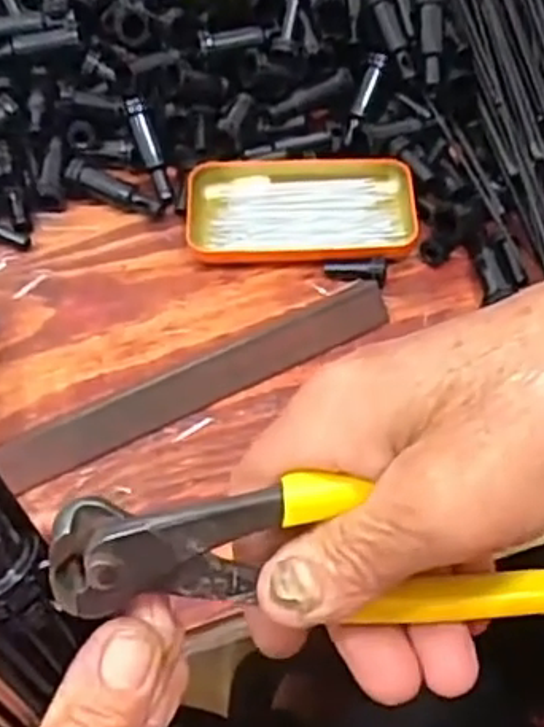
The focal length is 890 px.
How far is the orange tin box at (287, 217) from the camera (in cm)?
56.6
